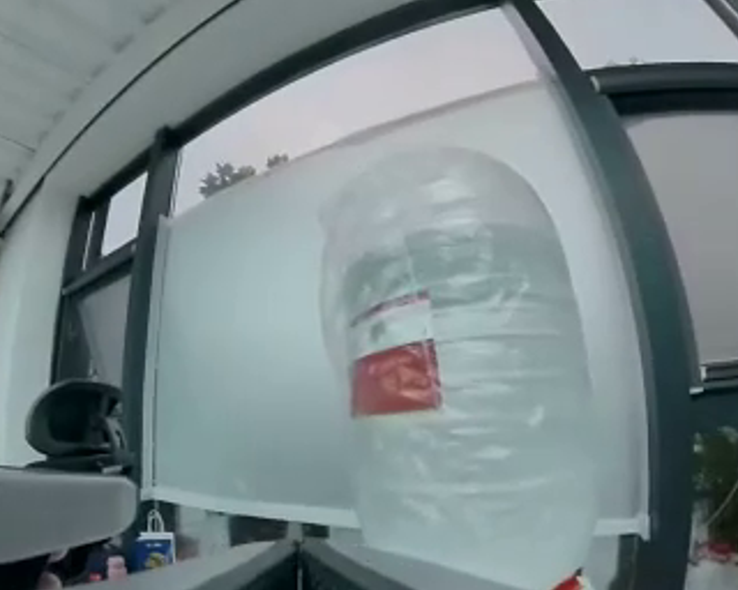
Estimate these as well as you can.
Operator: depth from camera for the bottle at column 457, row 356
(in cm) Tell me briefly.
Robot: The range from the camera to the bottle at column 457, row 356 is 25.0 cm.
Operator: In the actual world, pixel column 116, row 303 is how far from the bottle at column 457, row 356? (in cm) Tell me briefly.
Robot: From pixel column 116, row 303 to the bottle at column 457, row 356 it is 181.3 cm.
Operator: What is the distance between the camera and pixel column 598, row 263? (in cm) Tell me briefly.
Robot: Looking through the camera, pixel column 598, row 263 is about 75.1 cm away.
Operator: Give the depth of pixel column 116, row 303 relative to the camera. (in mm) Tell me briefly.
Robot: The estimated depth of pixel column 116, row 303 from the camera is 1482 mm.
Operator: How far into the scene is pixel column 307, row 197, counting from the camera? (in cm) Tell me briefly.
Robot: Pixel column 307, row 197 appears at a camera distance of 112.0 cm.
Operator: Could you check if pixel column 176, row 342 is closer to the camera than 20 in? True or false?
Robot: False.
